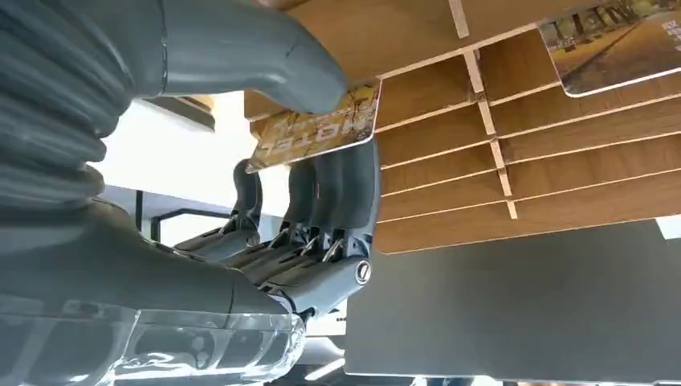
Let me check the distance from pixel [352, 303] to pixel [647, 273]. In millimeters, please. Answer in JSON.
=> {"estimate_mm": 240}
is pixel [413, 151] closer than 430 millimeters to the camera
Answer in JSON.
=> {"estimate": true}
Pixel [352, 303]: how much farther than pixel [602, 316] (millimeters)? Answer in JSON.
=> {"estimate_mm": 104}
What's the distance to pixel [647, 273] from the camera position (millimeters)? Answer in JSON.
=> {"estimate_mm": 249}
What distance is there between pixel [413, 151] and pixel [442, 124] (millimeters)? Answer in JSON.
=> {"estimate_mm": 19}
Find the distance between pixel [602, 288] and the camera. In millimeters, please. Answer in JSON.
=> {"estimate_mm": 257}
